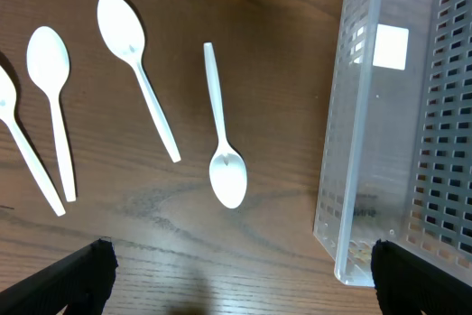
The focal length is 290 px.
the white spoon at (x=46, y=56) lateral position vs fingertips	left by 18.3 centimetres
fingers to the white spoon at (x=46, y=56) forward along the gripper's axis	21.5 centimetres
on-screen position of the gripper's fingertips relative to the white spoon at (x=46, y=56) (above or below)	below
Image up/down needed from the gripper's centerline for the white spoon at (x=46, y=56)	up
